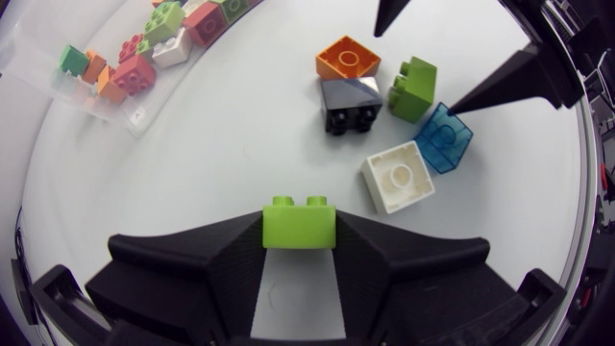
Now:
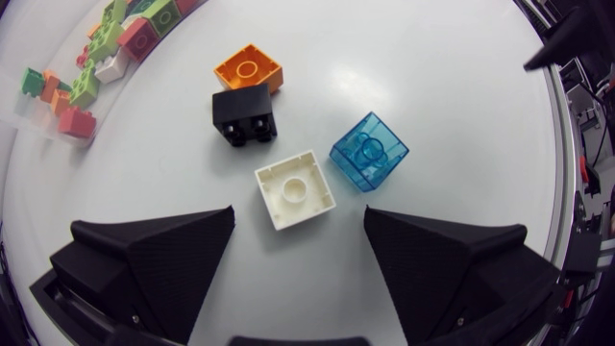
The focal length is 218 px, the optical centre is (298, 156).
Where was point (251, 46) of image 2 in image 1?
[347, 37]
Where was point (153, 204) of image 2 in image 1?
[233, 193]
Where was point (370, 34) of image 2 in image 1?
[435, 39]
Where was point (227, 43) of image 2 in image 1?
[306, 36]
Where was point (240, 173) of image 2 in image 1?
[338, 162]
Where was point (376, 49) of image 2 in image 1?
[442, 54]
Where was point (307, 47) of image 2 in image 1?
[386, 47]
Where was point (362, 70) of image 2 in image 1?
hidden
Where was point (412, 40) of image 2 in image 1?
[469, 48]
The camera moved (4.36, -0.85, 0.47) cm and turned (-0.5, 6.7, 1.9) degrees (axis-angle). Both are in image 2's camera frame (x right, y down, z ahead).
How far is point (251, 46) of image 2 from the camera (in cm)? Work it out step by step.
Same point in image 1: (347, 37)
Lens distortion: too large to triangulate
Depth ≈ 12.9 cm
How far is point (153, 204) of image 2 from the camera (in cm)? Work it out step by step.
Same point in image 1: (233, 193)
Lens distortion: too large to triangulate
Depth ≈ 12.3 cm
